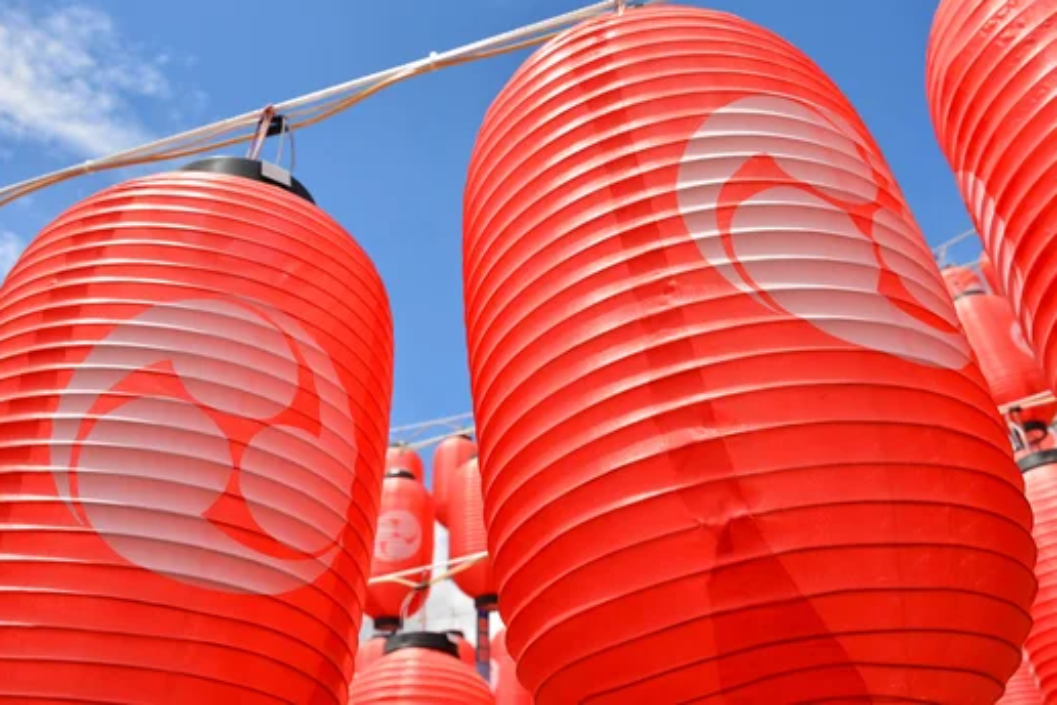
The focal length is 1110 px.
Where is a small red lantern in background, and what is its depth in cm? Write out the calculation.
Position in the image: (472, 544)
Endpoints: (463, 464), (486, 677)
Size in pixels = √((486 - 463)² + (677 - 464)²) = 214 px
Actual size ≈ 44.3 cm
Distance from the camera = focal length · actual size / size in pixels = 1110 · 44.3 / 214 = 229.8 cm
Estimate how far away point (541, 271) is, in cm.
82.2
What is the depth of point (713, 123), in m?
0.827
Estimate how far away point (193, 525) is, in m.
0.822
